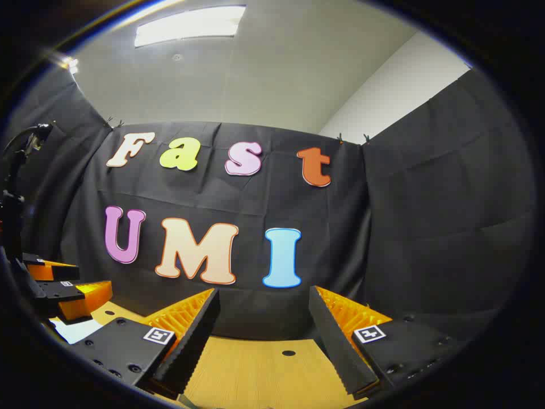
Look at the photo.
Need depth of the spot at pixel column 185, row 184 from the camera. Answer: That's 0.81 m.
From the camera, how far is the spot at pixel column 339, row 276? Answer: 0.79 m from the camera.
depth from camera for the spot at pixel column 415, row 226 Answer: Approximately 0.64 m.
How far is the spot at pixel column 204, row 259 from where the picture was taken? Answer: The spot at pixel column 204, row 259 sits about 0.70 m away.
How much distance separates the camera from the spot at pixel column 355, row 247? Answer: 0.85 m, roughly.
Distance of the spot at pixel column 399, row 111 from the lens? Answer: Its depth is about 0.95 m.
